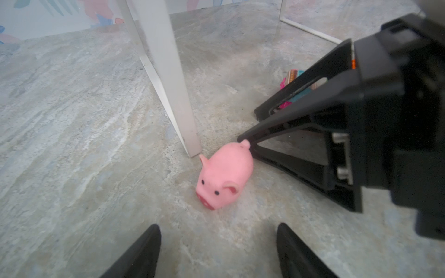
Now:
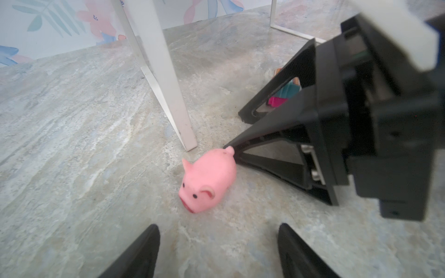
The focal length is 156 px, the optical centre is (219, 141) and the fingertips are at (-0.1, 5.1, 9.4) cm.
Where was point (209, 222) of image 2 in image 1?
[215, 242]
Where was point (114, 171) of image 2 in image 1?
[109, 176]
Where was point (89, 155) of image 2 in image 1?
[81, 156]
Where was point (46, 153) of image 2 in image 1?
[33, 151]
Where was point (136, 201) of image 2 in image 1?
[133, 212]
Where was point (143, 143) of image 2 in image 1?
[142, 145]
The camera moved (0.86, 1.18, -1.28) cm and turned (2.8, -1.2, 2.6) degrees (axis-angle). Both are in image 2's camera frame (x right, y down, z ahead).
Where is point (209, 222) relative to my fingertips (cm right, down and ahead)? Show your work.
Match in image 1: (215, 242)
Lens distortion: small
Without the rotation = (215, 242) rotated by (-2.8, 1.2, -2.6) degrees = (223, 253)
Parallax in y = 253 - 222 = 31 px
Pixels from centre = 253 - 141 = 112 px
Depth = (focal length * move down - pixels from centre * move ahead) / parallax = (156 * 1.18 - 112 * (-1.28)) / 31 = (184.08 - (-143.36)) / 31 = 327.44 / 31 = 10.6 cm
Right of the camera ~ -0.6 cm
Down from the camera ~ 5.1 cm
From the fingertips = (right, down, depth) - fingertips = (-0.6, 5.1, 10.6) - (-0.1, 5.1, 9.4) = (-0.5, 0.0, 1.2) cm
If I closed now, would that point be between the fingertips? maybe
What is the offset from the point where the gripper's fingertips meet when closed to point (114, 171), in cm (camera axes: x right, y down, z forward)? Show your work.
Match in image 1: (109, 176)
Lens distortion: small
Without the rotation = (109, 176) rotated by (-2.8, 1.2, -2.6) degrees = (114, 188)
Parallax in y = 188 - 171 = 17 px
Pixels from centre = 188 - 141 = 47 px
Depth = (focal length * move down - pixels from centre * move ahead) / parallax = (156 * 1.18 - 47 * (-1.28)) / 17 = (184.08 - (-60.16)) / 17 = 244.24 / 17 = 14.4 cm
Right of the camera ~ -9.6 cm
Down from the camera ~ 2.6 cm
From the fingertips = (right, down, depth) - fingertips = (-9.6, 2.6, 14.4) - (-0.1, 5.1, 9.4) = (-9.5, -2.5, 5.0) cm
If I closed now, would that point be between the fingertips? no
